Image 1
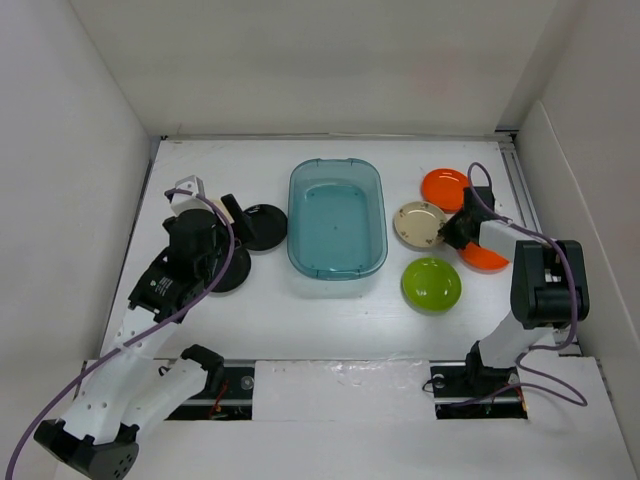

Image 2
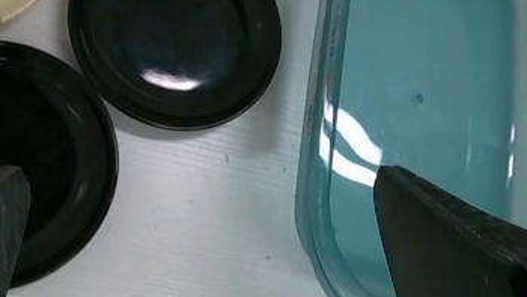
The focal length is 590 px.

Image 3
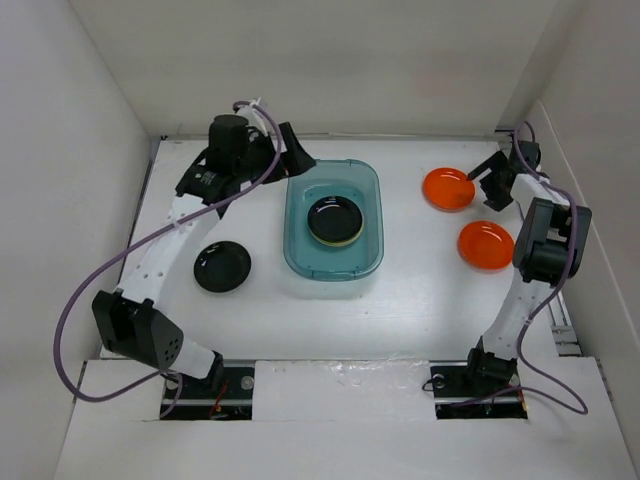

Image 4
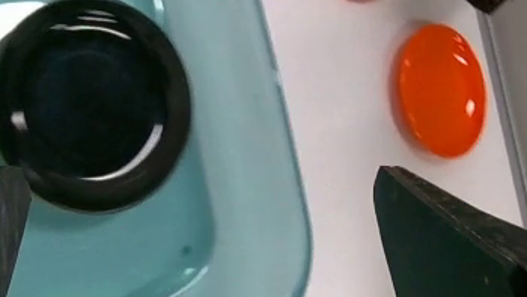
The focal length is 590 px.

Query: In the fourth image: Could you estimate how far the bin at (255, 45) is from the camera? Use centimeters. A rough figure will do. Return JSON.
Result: {"result_cm": 44}
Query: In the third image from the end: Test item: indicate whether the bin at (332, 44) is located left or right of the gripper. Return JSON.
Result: {"result": "right"}
